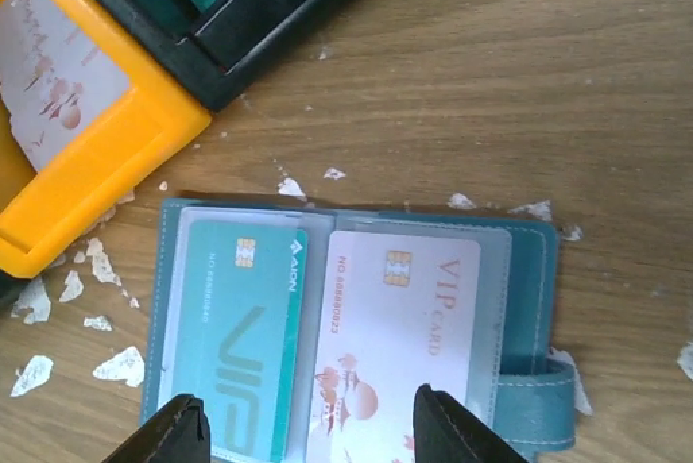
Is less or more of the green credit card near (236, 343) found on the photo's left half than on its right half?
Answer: more
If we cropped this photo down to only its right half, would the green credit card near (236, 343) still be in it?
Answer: no
